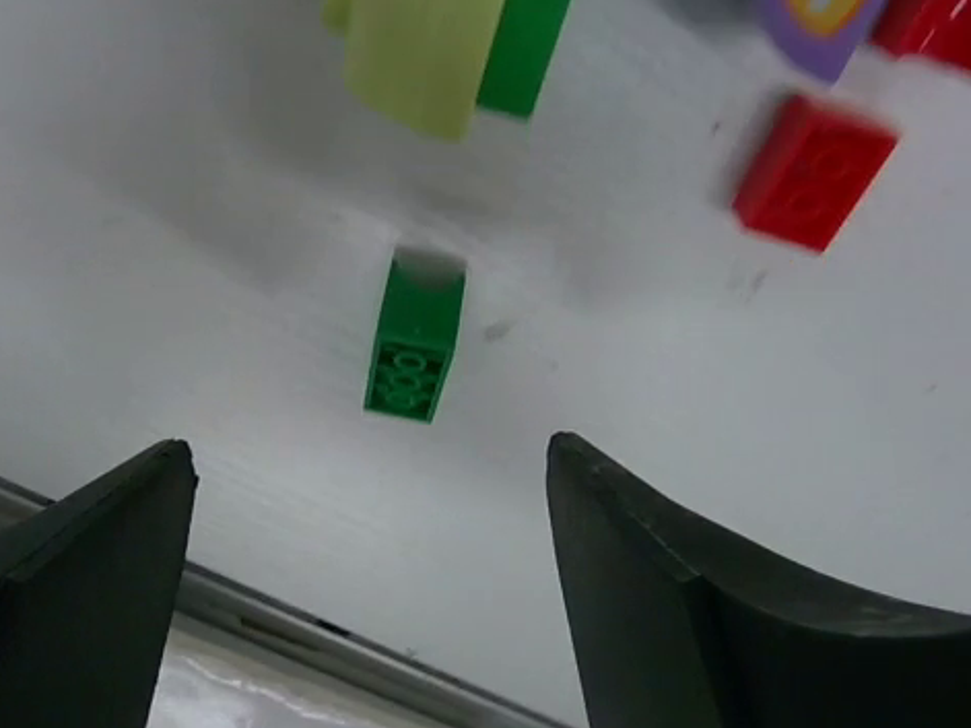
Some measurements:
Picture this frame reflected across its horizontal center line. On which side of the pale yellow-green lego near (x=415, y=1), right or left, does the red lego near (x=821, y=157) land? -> Right
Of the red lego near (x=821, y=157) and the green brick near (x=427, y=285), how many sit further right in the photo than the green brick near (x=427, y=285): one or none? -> One
